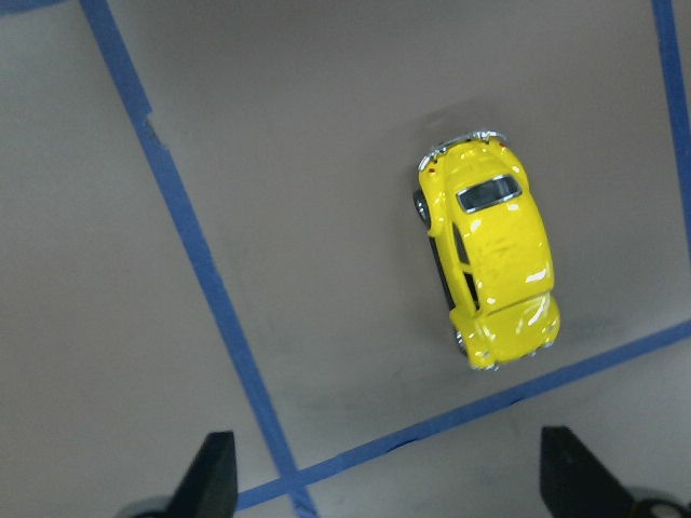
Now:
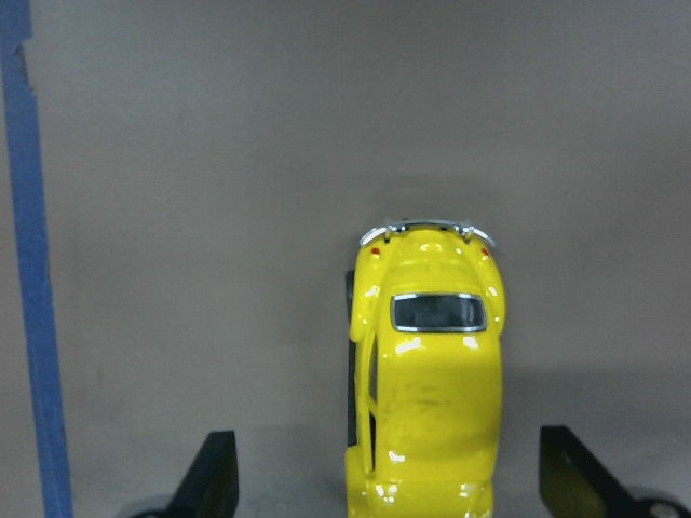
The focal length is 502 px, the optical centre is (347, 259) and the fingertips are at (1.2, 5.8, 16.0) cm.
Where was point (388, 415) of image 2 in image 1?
[480, 267]
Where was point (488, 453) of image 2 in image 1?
[548, 269]
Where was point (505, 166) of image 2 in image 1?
[495, 83]
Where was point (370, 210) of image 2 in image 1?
[415, 146]
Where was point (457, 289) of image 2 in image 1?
[493, 175]
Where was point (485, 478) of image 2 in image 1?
[551, 287]
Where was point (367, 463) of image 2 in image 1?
[471, 309]
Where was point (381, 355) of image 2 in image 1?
[463, 232]
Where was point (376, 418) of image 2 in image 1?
[471, 273]
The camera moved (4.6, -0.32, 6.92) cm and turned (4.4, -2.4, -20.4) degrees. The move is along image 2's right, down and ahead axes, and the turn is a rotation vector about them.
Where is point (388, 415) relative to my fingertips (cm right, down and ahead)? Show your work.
Same point in image 1: (480, 267)
Lens distortion: small
Corrected for the turn = (480, 267) rotated by (-4.4, 2.4, 20.4) degrees = (485, 356)
Parallax in x = 485 − 388 = 97 px
Pixels from centre = 485 − 347 = 138 px
Depth = (focal length × move right − pixels from centre × move ahead) / parallax = (502 × 4.6 − 138 × 6.92) / 97 = (2309.2 − 954.96) / 97 = 1354.24 / 97 = 14.0 cm
Right of the camera = (x − centre x) × depth / focal length = (388 − 347) × 14.0 / 502 = 1.1 cm
Down from the camera = (y − centre y) × depth / focal length = (415 − 259) × 14.0 / 502 = 4.4 cm
From the fingertips = (right, down, depth) − fingertips = (1.1, 4.4, 14.0) − (1.2, 5.8, 16.0) = (-0.1, -1.4, -2.0) cm
Would the fingertips close on that exact spot? maybe
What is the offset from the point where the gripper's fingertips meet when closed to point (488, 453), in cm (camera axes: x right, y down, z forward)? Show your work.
Same point in image 1: (548, 269)
Lens distortion: small
Corrected for the turn = (548, 269) rotated by (-4.4, 2.4, 20.4) degrees = (551, 383)
Parallax in y = 383 − 453 = -70 px
Pixels from centre = 383 − 259 = 124 px
Depth = (focal length × move down − pixels from centre × move ahead) / parallax = (502 × (-0.32) − 124 × 6.92) / (-70) = (-160.64 − 858.08) / (-70) = -1018.72 / (-70) = 14.6 cm
Right of the camera = (x − centre x) × depth / focal length = (488 − 347) × 14.6 / 502 = 4.1 cm
Down from the camera = (y − centre y) × depth / focal length = (453 − 259) × 14.6 / 502 = 5.6 cm
From the fingertips = (right, down, depth) − fingertips = (4.1, 5.6, 14.6) − (1.2, 5.8, 16.0) = (2.9, -0.2, -1.4) cm
Would the fingertips close on that exact spot? maybe
